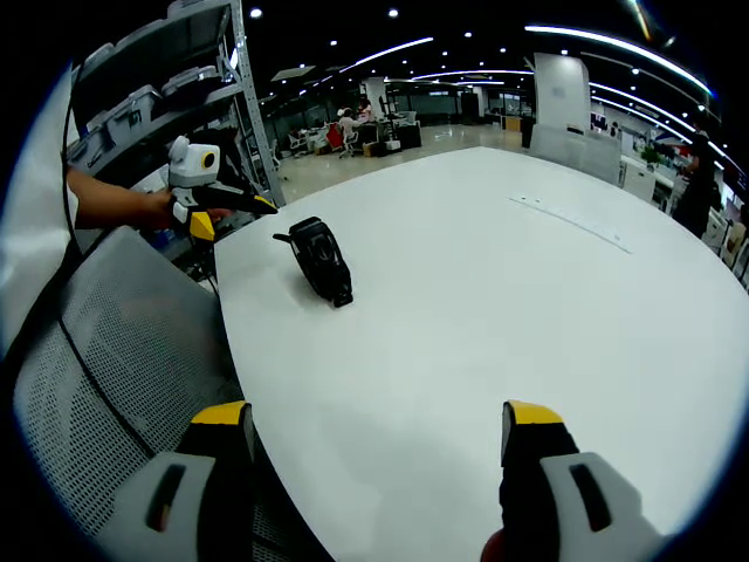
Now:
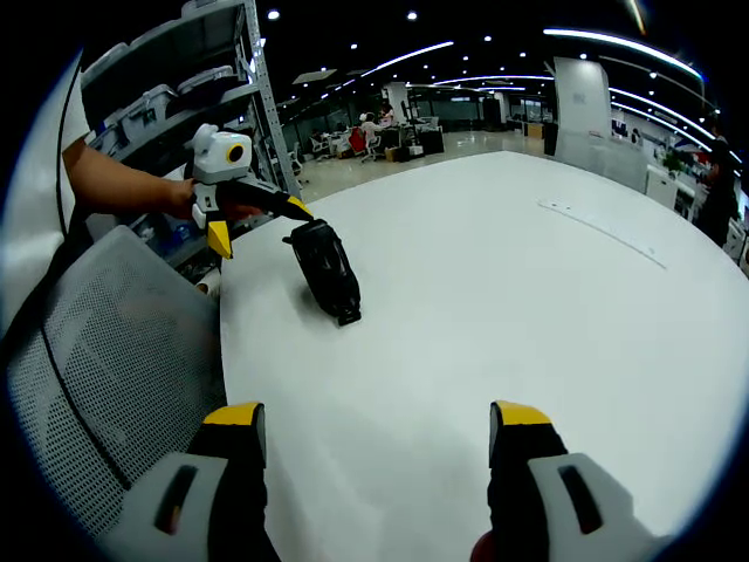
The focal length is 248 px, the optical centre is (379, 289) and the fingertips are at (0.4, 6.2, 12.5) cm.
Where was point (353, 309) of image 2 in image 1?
[346, 292]
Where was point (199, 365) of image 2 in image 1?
[207, 356]
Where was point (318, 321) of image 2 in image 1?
[314, 305]
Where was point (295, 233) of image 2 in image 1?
[293, 229]
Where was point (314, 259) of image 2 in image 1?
[312, 251]
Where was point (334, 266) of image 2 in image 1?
[330, 257]
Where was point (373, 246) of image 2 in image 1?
[360, 240]
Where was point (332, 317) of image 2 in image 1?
[328, 301]
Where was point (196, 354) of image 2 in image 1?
[203, 345]
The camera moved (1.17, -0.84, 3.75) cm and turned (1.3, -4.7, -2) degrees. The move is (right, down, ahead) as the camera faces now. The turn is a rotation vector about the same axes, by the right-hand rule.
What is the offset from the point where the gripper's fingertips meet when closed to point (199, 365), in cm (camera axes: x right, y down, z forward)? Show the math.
Match in image 1: (207, 356)
Lens distortion: too large to triangulate
Estimated depth ≈ 21.3 cm
Right of the camera ≈ -20.0 cm
Down from the camera ≈ 8.5 cm
From the fingertips = (right, down, depth) - fingertips = (-20.0, 8.5, 21.3) - (0.4, 6.2, 12.5) = (-20.4, 2.3, 8.8) cm
Between the fingers? no
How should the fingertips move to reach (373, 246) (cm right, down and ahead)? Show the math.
Match in image 1: (360, 240)
Lens distortion: small
With the camera's turn undone = (360, 240) rotated by (-1.3, 4.7, 2) degrees = (382, 246)
Disparity in x = 382 - 373 = 9 px, too small to triangulate
Estimated depth ≈ 35.5 cm
Right of the camera = (x - centre x) · depth / focal length = (373 - 379) · 35.5 / 248 = -0.9 cm
Down from the camera = (y - centre y) · depth / focal length = (246 - 289) · 35.5 / 248 = -6.2 cm
From the fingertips = (right, down, depth) - fingertips = (-0.9, -6.2, 35.5) - (0.4, 6.2, 12.5) = (-1.3, -12.4, 23.0) cm
Between the fingers? no
